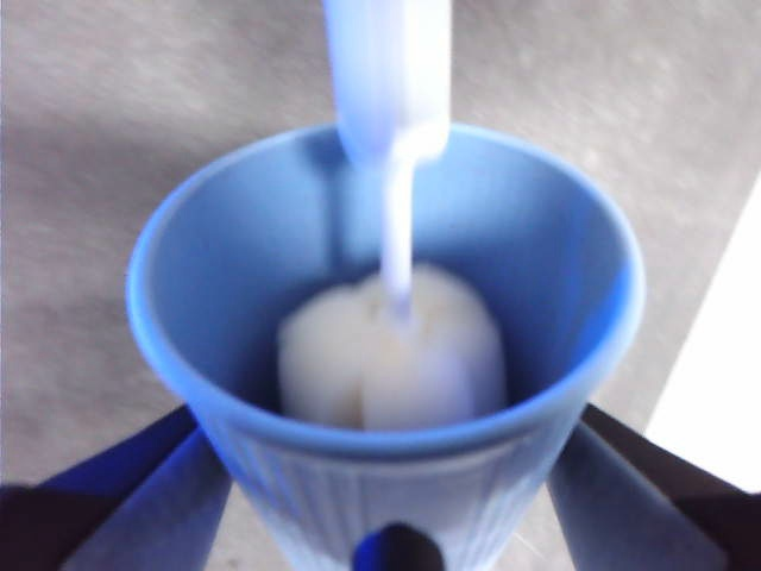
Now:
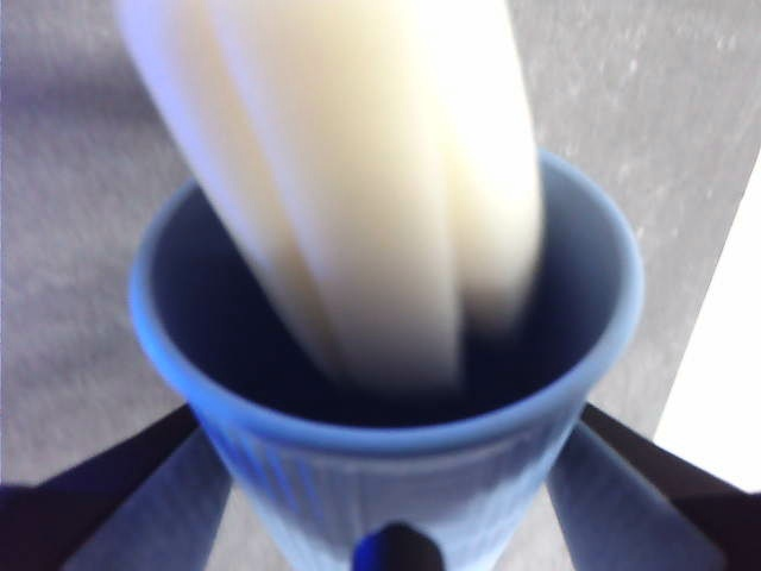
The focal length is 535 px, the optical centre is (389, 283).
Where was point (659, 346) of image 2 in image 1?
hidden
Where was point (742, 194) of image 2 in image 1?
[688, 328]
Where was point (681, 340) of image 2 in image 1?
hidden
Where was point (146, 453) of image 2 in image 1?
on the gripper
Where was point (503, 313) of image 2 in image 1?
hidden
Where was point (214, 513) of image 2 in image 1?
on the gripper
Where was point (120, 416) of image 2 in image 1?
hidden
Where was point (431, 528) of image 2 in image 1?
moved
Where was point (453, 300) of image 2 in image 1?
hidden
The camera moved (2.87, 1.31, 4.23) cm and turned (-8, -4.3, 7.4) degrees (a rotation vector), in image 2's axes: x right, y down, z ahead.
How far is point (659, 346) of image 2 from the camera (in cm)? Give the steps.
Same point in image 1: hidden, so can't triangulate
Depth by eye ≈ 64.0 cm
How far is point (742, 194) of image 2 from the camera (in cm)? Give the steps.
Same point in image 1: (688, 328)
Lens distortion: small
Corrected for the turn = (688, 328) rotated by (8, 4.3, -7.4) degrees = (743, 210)
Disparity in y = 210 - 194 = 16 px
Pixels from centre = 210 - 283 = -73 px
Depth = (focal length * move down - pixels from centre * move ahead) / disparity = (535 * 1.31 - (-73) * 4.23) / 16 = (700.85 - (-308.79)) / 16 = 1009.64 / 16 = 63.1 cm
